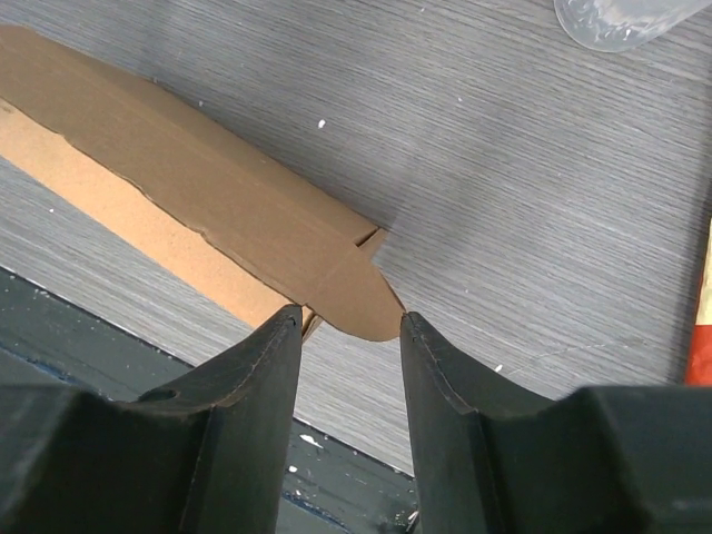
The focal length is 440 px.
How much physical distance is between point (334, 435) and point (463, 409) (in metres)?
0.258

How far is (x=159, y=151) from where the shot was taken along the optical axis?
0.163 metres

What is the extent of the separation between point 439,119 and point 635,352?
17.7 cm

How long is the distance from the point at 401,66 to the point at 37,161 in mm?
191

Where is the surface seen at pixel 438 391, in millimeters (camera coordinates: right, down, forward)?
(15, 23, 80)

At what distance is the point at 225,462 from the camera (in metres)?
0.063

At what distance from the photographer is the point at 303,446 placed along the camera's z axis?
308mm

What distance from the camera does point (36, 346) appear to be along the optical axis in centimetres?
33.6

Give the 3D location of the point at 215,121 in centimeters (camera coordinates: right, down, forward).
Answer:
(-8.8, -8.9, 26.8)

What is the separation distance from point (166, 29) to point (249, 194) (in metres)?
0.177

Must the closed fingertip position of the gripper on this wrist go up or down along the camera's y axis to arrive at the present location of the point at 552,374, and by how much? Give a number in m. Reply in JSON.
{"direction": "down", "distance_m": 0.048}

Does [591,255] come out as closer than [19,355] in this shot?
Yes

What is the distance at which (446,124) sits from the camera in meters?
0.249

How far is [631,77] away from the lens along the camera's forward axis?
227mm

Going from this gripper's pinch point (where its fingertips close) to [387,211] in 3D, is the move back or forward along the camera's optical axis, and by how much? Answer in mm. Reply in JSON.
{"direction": "forward", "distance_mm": 116}

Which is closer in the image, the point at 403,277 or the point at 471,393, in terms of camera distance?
the point at 471,393

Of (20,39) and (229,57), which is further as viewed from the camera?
(229,57)

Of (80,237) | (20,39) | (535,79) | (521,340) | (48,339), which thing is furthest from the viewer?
(48,339)

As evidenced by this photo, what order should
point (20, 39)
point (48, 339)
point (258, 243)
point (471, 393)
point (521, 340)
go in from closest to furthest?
1. point (471, 393)
2. point (258, 243)
3. point (20, 39)
4. point (521, 340)
5. point (48, 339)

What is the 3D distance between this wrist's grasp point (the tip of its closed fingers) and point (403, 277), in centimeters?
12.6

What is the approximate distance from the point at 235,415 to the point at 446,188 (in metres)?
0.213

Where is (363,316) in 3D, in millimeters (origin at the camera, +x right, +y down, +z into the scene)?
(2, 18, 155)

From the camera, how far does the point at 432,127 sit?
0.824ft

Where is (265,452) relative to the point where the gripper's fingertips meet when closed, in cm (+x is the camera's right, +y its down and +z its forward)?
(-1.6, 2.0, -6.0)

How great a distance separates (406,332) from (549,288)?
16.3 centimetres

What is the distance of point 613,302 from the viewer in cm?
25.0

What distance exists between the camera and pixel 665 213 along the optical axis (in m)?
0.236
